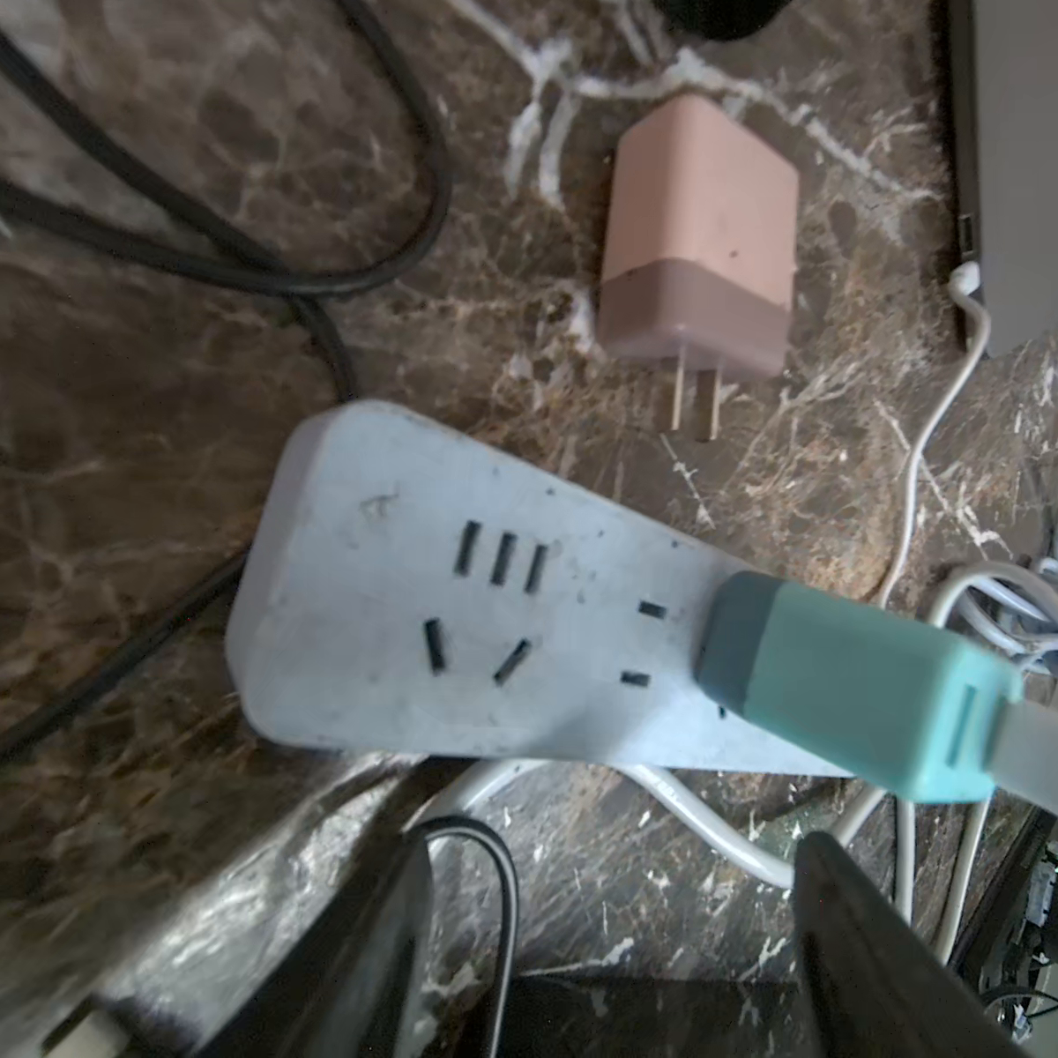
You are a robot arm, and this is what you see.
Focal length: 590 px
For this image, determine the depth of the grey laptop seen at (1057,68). About 10.4 inches.
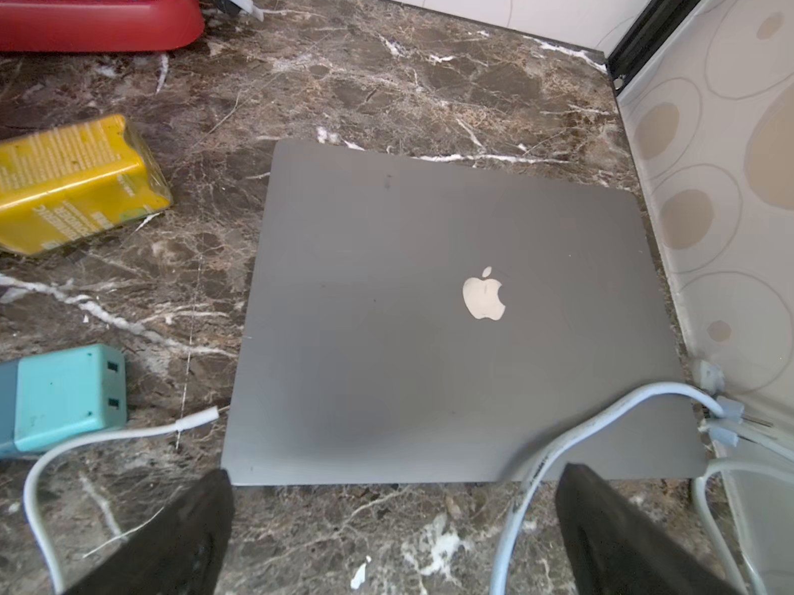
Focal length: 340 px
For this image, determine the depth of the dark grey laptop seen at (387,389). About 8.0 inches.
